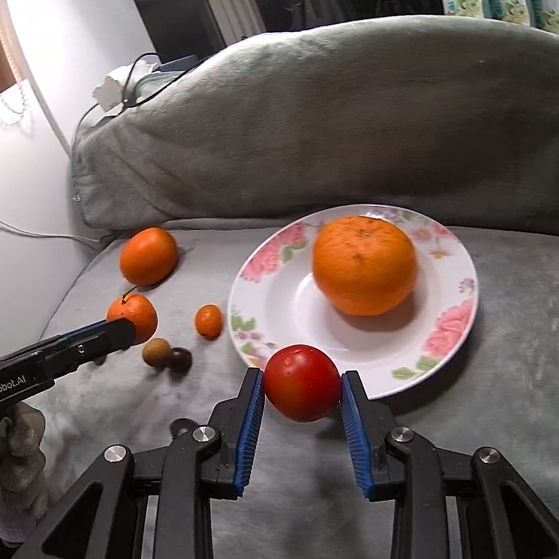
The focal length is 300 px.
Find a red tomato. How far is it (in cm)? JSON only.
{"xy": [301, 380], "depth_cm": 10.6}
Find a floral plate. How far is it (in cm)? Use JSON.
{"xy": [277, 306], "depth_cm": 23.1}
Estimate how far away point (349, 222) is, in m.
0.189
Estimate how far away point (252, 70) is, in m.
0.191
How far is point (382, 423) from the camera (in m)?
0.084
